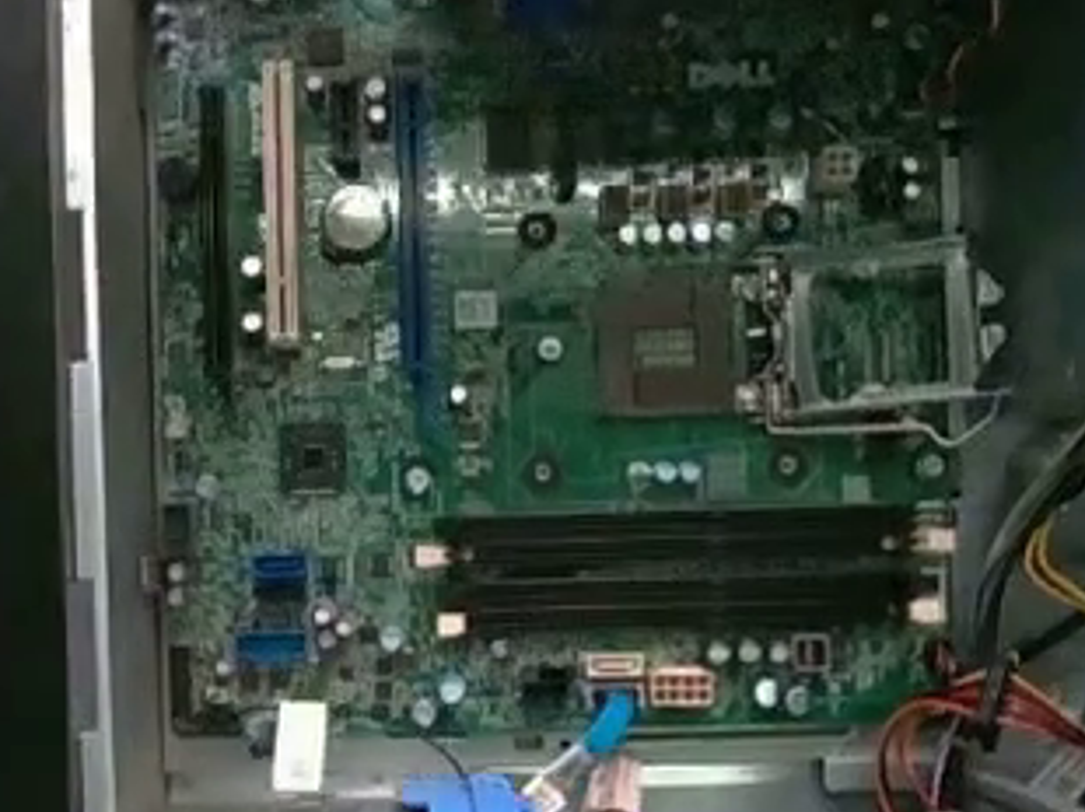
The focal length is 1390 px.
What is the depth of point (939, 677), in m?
0.418
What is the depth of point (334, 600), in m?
0.436
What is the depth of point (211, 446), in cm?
43.9
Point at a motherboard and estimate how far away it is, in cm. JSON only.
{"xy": [568, 341], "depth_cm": 43.3}
